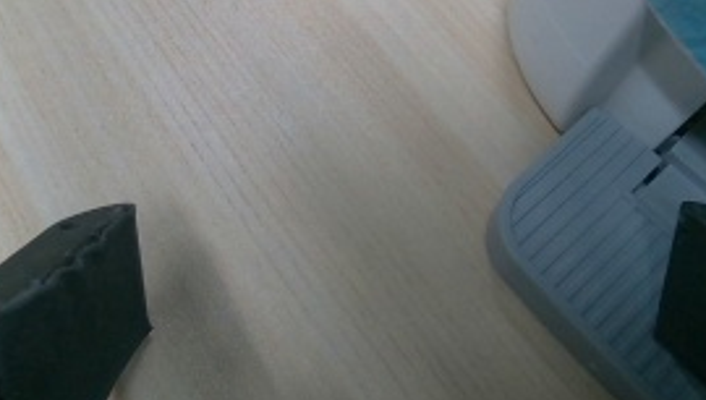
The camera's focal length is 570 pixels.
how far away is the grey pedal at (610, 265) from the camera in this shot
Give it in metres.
0.104
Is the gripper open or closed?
The gripper is open.
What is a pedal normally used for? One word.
Pressing
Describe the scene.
A pale surface with a wood-grain pattern fills most of the view. On the right is a grey ribbed part that looks like a pedal, next to a lighter curved body with a patch of teal at the corner. Dark gripper fingers show at the left and right edges.
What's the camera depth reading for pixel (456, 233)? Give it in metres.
0.117
